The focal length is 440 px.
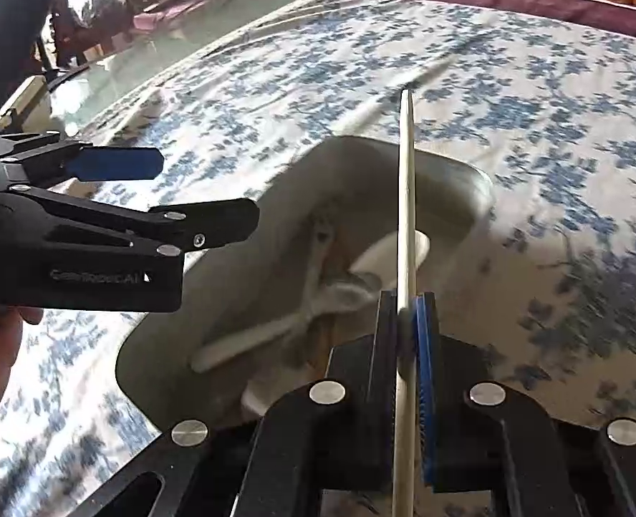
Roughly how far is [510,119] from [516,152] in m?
0.050

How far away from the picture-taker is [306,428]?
0.251 feet

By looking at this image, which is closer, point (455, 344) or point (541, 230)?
point (455, 344)

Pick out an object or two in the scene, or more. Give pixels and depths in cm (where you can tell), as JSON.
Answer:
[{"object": "cloth", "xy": [624, 145], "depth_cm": 29.7}, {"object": "pale chopstick", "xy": [407, 203]}, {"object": "tray", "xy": [280, 195], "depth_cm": 27.1}]

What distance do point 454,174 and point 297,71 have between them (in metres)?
0.319

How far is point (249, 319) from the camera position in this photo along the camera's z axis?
10.58 inches

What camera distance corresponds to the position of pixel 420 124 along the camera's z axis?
1.207 feet

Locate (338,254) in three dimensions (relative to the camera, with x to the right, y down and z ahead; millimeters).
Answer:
(13, -3, 284)

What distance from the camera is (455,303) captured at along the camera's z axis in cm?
24.6

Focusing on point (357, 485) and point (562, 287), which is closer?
point (357, 485)

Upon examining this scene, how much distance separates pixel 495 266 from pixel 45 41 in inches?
67.48

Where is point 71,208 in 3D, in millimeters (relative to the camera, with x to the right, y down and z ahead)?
(-83, -13, 130)

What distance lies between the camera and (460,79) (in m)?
0.413

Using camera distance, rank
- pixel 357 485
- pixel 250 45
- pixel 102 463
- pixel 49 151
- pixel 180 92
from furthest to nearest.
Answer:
pixel 250 45 → pixel 180 92 → pixel 102 463 → pixel 49 151 → pixel 357 485

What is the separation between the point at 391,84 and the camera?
1.410 feet

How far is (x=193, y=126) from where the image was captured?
1.493ft

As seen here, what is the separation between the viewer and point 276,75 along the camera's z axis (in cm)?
49.9

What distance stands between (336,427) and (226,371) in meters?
0.177
